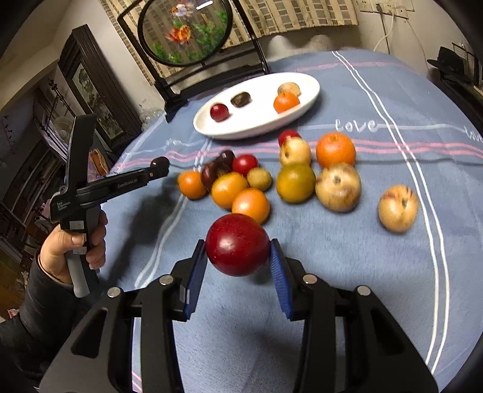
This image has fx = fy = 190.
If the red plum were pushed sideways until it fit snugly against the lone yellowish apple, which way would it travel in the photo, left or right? Right.
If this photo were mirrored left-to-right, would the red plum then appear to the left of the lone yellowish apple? No.
